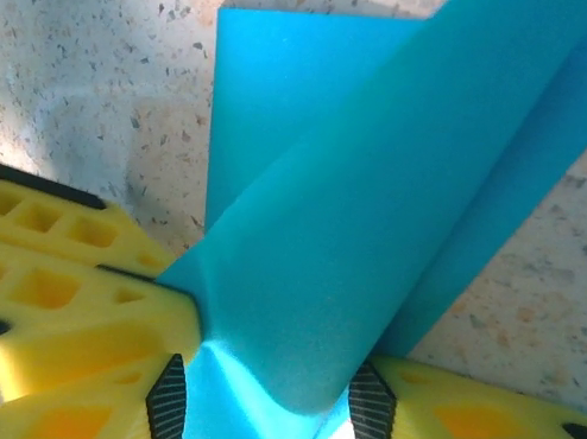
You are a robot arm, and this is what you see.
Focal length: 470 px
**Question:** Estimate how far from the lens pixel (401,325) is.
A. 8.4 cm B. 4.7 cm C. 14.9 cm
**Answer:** A

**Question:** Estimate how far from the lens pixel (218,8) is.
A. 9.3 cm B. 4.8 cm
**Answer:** A

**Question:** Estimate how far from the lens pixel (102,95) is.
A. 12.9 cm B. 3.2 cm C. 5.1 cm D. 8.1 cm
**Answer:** A

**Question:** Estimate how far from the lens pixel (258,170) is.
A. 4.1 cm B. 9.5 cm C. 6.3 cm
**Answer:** B

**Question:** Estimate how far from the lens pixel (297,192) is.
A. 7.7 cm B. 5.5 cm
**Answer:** A

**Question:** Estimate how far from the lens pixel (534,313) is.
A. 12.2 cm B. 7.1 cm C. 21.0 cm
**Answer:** B

